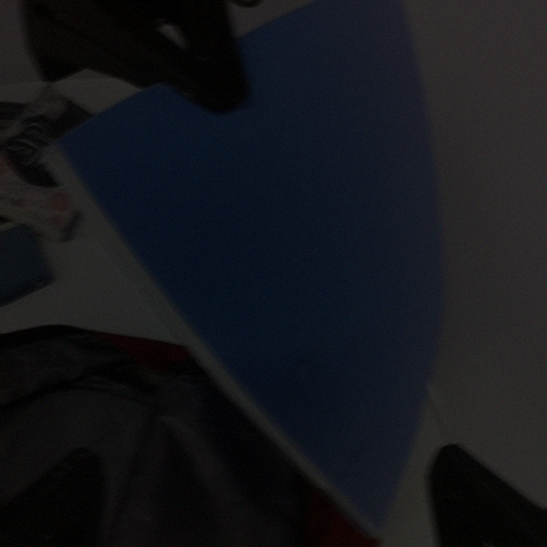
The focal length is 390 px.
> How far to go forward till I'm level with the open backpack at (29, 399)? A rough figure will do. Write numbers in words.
One hundred fifty-nine millimetres
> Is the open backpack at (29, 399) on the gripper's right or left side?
Left
